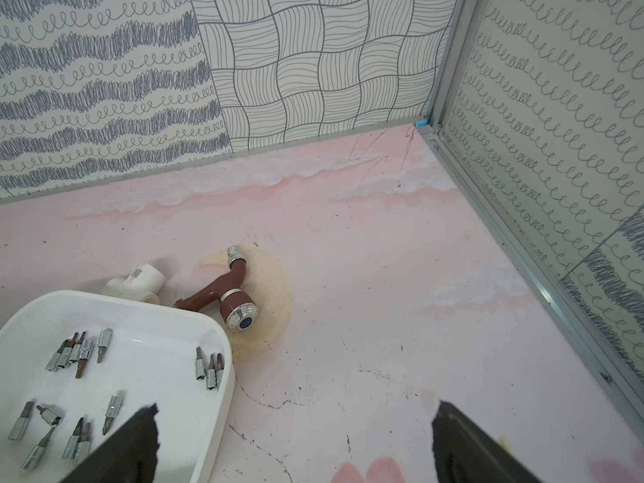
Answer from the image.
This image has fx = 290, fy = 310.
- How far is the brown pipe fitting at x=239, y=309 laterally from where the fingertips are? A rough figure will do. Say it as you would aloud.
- left: two inches
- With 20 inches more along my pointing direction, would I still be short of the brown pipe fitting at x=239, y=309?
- no
